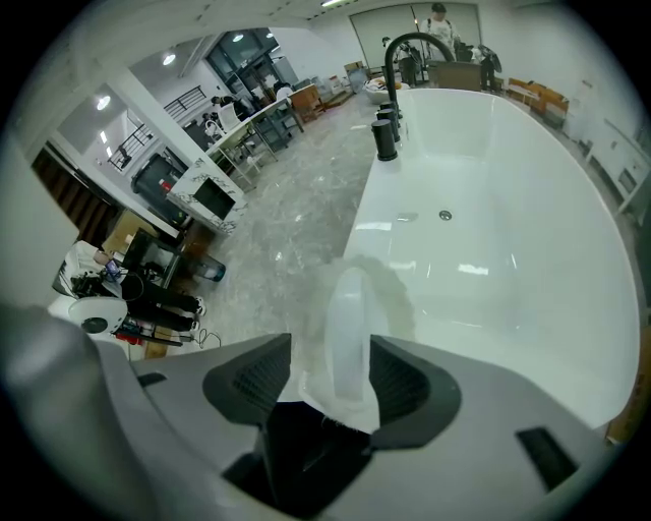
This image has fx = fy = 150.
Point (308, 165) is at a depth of 1642 millimeters.
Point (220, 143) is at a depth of 1383 millimeters.
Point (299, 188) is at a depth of 1464 millimeters.
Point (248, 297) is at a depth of 1077 millimeters.
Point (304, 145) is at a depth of 2067 millimeters.
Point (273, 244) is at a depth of 1221 millimeters.
